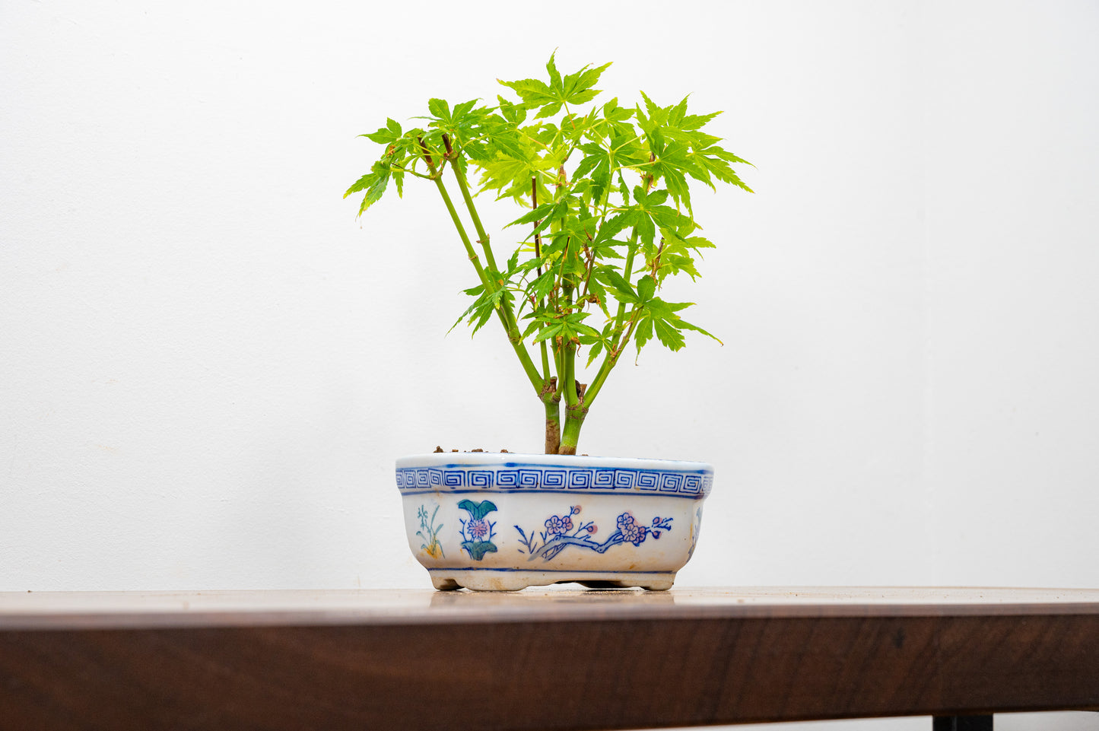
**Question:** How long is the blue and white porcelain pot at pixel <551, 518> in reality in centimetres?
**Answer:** 15.3 cm.

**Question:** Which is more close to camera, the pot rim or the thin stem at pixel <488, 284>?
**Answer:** The pot rim.

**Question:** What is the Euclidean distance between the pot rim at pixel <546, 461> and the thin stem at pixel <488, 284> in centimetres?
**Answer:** 13.7 cm.

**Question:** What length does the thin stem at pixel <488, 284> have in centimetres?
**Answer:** 16.3 cm.

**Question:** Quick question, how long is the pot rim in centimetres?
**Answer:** 16.2 cm.

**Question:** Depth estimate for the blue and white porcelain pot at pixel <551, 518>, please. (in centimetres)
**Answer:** 60.0 cm.

